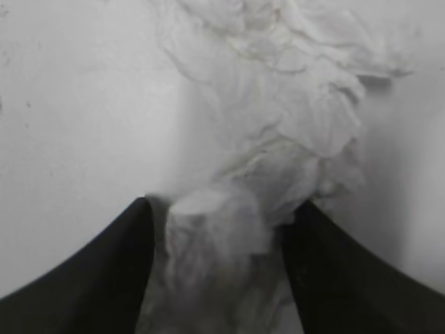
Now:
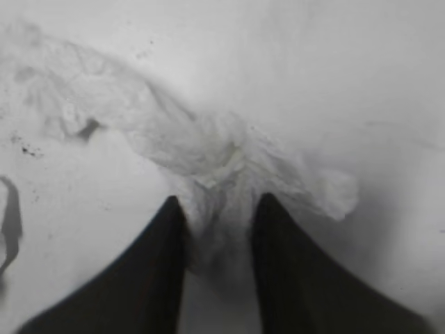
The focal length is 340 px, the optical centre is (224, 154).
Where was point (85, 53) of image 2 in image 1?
out of view
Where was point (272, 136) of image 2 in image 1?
out of view
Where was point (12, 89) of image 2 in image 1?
out of view
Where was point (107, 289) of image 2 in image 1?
on the gripper
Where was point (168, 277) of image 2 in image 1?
on the gripper
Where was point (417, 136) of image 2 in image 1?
out of view
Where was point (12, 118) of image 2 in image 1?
out of view
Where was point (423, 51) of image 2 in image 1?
out of view
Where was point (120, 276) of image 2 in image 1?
on the gripper
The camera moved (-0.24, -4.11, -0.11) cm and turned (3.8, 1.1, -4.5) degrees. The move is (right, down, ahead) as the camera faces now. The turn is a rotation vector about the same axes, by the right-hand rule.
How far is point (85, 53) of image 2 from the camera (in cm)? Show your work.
Same point in image 1: out of view, so can't triangulate
Depth: about 10.8 cm
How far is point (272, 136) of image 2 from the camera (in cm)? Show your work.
Same point in image 1: out of view, so can't triangulate
Depth: about 11.2 cm
